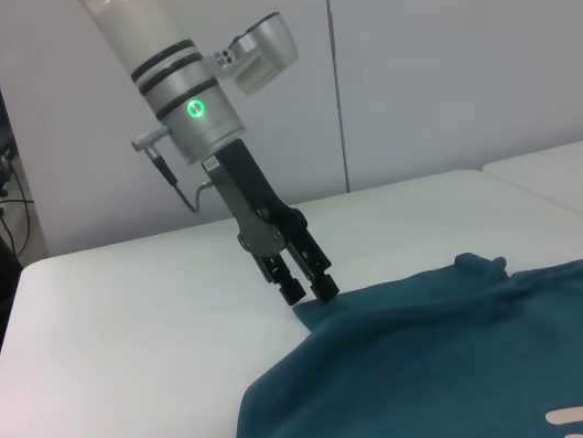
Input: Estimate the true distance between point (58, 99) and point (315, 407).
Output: Roughly 20.3 inches in a straight line.
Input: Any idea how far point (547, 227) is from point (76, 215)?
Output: About 21.8 inches, straight-line.
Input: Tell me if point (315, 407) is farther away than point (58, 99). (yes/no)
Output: No.
